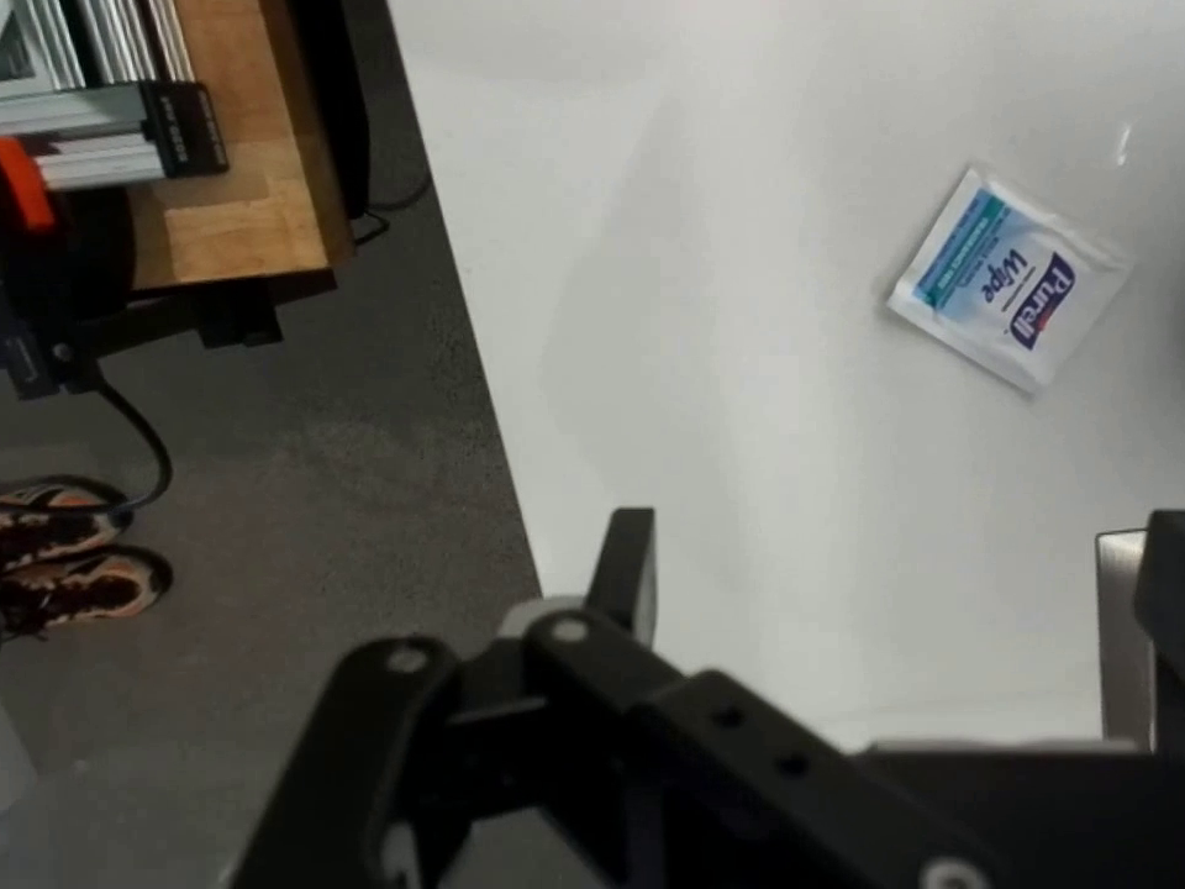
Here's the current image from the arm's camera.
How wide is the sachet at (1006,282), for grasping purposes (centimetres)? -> 6.0 centimeters
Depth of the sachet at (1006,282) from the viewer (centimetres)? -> 27.9 centimeters
